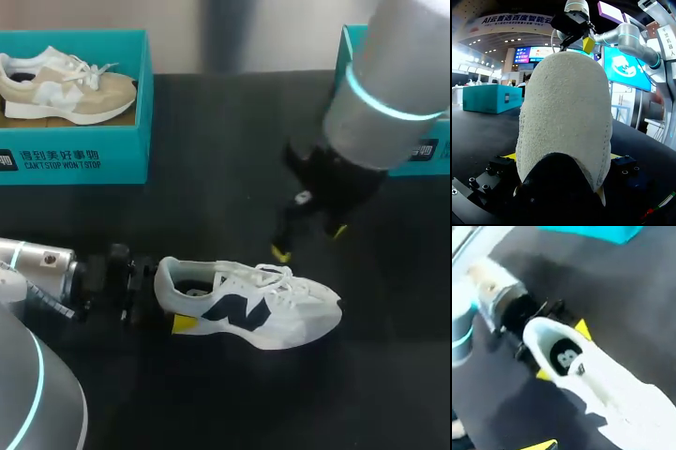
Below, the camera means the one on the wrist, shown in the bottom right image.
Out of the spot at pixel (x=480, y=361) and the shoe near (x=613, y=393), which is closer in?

The shoe near (x=613, y=393)

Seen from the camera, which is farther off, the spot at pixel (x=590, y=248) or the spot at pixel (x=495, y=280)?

The spot at pixel (x=590, y=248)

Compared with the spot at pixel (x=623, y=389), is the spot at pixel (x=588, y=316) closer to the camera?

No

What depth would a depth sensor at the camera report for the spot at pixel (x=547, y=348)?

Around 30.3 centimetres

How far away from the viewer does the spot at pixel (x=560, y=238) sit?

Around 51.9 centimetres

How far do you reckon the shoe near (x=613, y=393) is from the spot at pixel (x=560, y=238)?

Around 49.0 centimetres

